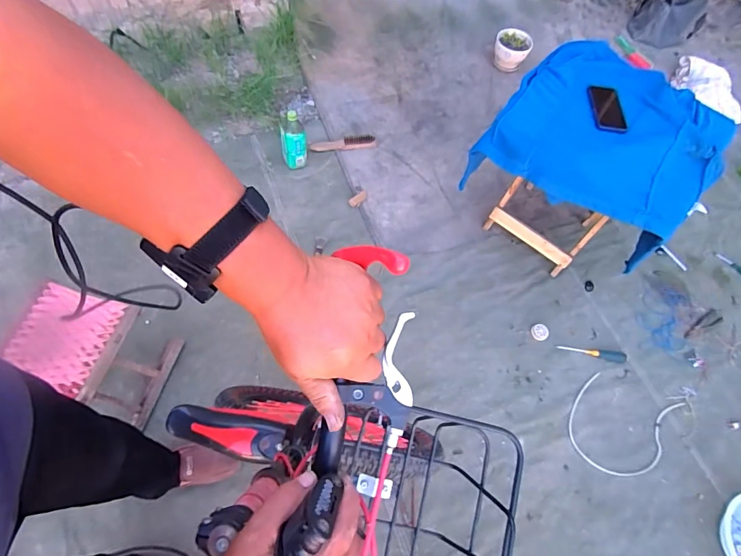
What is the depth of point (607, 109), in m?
1.091
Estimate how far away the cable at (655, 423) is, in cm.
123.3
